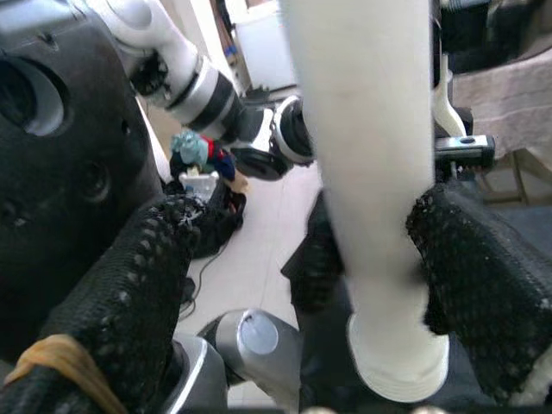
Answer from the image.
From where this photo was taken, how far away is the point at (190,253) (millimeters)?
About 92 millimeters

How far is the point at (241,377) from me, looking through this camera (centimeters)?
About 42.7 centimeters

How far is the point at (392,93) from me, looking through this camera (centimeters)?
About 8.0 centimeters

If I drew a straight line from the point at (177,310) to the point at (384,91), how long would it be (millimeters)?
About 70 millimeters

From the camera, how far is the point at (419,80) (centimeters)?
About 8.2 centimeters

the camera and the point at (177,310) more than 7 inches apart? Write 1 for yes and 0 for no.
0

